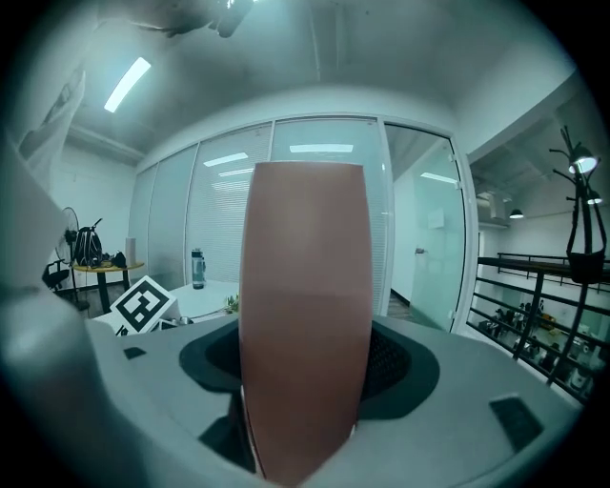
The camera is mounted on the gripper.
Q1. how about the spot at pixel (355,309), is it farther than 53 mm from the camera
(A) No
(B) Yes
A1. B

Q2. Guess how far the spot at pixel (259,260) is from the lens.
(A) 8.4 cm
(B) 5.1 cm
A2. A

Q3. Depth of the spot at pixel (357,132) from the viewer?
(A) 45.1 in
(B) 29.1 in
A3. A

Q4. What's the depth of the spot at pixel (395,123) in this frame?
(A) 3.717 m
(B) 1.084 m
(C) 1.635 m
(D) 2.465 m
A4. B

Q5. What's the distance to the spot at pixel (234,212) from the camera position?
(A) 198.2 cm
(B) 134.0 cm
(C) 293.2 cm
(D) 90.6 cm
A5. B

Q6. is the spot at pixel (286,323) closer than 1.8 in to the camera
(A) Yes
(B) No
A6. B

